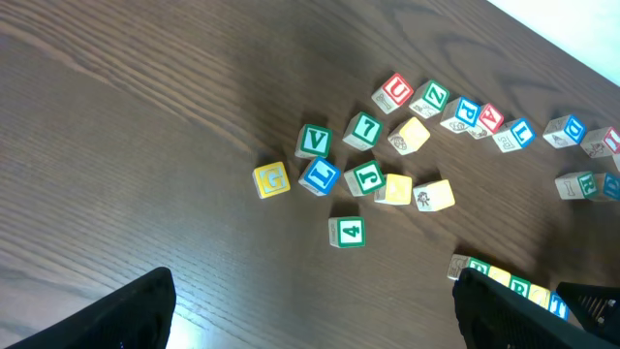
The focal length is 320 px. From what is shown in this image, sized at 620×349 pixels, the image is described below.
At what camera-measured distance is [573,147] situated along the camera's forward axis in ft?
1.487

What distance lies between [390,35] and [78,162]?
381 millimetres

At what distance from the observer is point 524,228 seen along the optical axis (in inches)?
16.40

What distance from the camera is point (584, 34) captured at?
0.440 meters

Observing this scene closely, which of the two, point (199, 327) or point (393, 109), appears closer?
point (199, 327)

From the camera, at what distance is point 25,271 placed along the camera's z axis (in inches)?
11.10

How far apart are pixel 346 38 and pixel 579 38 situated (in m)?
0.350

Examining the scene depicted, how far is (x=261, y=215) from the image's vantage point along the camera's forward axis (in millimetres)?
337

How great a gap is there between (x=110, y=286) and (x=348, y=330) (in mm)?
245

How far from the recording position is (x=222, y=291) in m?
0.319

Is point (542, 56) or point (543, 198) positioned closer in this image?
point (543, 198)

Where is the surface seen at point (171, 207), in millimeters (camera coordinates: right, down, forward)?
(-142, 33, 317)

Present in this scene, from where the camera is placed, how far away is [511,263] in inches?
15.95

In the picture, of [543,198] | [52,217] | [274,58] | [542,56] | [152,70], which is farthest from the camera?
[542,56]

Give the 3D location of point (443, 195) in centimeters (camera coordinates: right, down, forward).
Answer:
(14.9, 2.3, 35.8)

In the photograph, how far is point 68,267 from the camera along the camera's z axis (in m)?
0.290

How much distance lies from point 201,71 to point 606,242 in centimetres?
59.2
